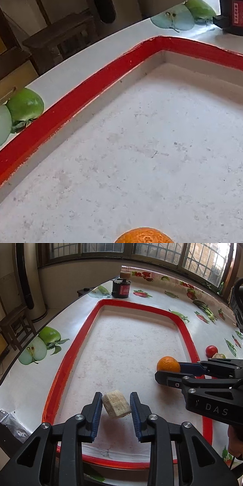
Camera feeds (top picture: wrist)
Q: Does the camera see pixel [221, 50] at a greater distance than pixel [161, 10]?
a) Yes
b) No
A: b)
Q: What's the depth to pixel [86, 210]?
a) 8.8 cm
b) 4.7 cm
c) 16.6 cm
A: c)
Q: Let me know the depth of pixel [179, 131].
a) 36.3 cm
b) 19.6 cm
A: b)
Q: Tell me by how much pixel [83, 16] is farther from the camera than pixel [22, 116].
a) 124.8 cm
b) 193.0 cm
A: a)
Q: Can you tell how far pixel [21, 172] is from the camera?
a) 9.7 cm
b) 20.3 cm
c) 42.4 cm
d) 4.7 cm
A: b)
